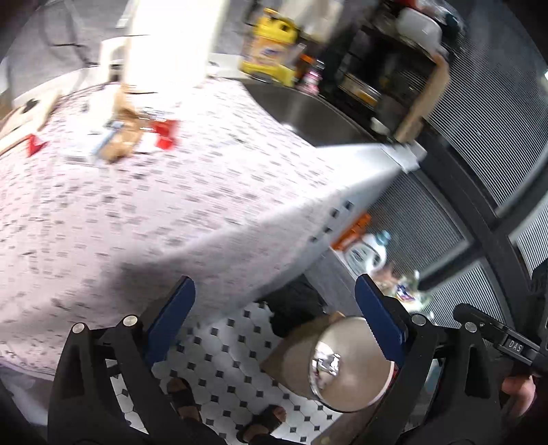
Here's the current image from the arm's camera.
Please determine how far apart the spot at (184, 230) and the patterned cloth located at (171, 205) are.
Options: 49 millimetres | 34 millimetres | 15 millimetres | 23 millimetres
34 millimetres
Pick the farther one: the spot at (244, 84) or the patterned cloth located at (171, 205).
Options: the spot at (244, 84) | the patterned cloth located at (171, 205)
the spot at (244, 84)
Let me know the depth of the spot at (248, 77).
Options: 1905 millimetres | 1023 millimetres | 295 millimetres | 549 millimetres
549 millimetres
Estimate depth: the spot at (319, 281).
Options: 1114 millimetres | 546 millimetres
1114 millimetres
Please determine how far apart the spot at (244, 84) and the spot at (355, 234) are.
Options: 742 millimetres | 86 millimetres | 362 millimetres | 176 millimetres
742 millimetres
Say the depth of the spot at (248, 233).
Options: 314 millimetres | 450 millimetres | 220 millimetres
220 millimetres
